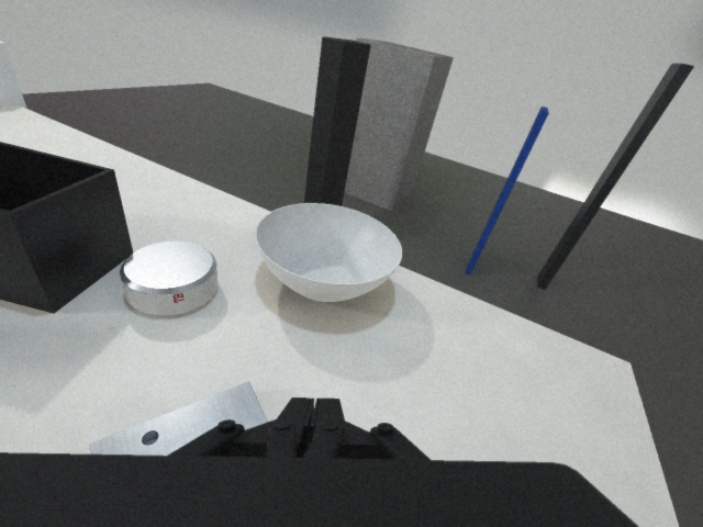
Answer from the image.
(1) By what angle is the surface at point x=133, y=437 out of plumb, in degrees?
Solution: 90 deg
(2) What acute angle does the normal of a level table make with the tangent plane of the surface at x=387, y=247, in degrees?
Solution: 26 deg
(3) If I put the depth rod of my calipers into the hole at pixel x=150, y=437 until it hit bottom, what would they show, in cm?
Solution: 1 cm
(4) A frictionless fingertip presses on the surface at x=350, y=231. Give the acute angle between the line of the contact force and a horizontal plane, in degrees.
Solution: 33 deg
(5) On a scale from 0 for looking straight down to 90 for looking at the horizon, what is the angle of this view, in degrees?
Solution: 55 deg
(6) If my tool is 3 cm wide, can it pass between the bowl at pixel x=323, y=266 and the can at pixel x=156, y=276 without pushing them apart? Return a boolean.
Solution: True
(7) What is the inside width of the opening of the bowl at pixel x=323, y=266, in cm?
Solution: 16 cm
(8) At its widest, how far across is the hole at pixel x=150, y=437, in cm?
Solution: 1 cm
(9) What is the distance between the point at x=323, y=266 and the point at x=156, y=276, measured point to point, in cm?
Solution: 18 cm
